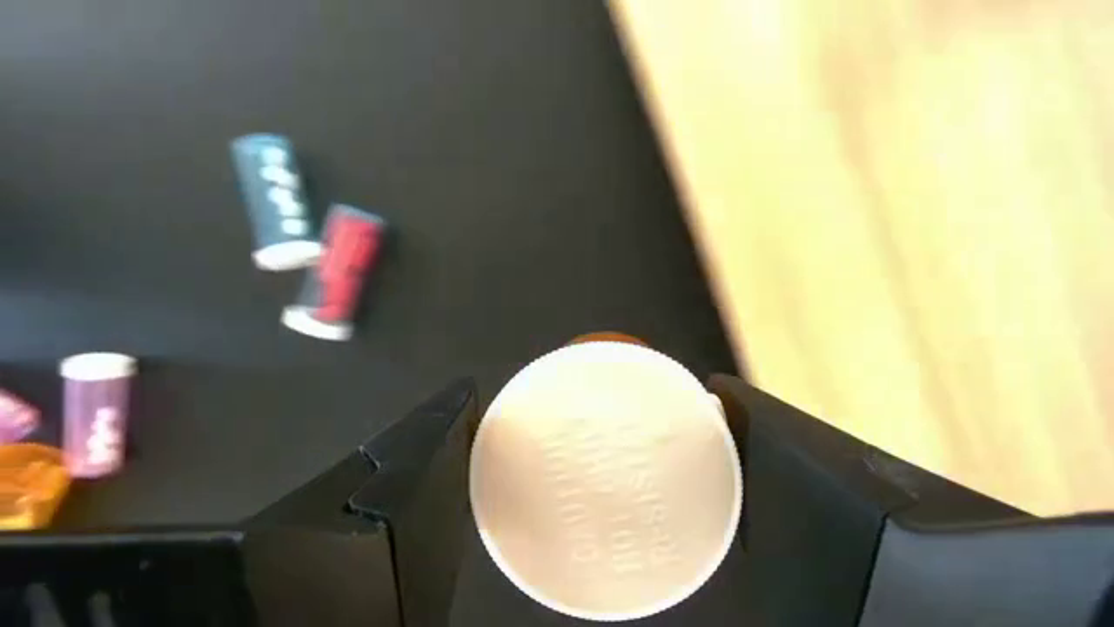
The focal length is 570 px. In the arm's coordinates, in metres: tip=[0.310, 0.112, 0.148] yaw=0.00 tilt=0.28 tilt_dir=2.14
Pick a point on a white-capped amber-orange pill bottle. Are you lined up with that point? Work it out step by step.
White-capped amber-orange pill bottle: at (606, 479)
Going straight down, the gripper lands at: (609, 409)
Error right in the picture ≈ 0.000 m
Error up in the picture ≈ -0.006 m
Picture right, in the arm's axes = (cos(yaw), sin(yaw)) = (cos(0.00), sin(0.00)) = (1.000, 0.000)
Picture up, in the arm's axes = (-sin(yaw), cos(yaw)) = (0.000, 1.000)
Move = error right × picture right + error up × picture up = 0.000 × (1.000, 0.000) + (-0.006) × (0.000, 1.000) = (0.000, -0.006) m
Target = tip + move = (0.310, 0.112) + (0.000, -0.006) = (0.310, 0.106) m
Distance to move = √(0.000² + (-0.006)²) = 0.006 m
Lined up (within 0.02 m)? 0.006 < 0.02, so yes
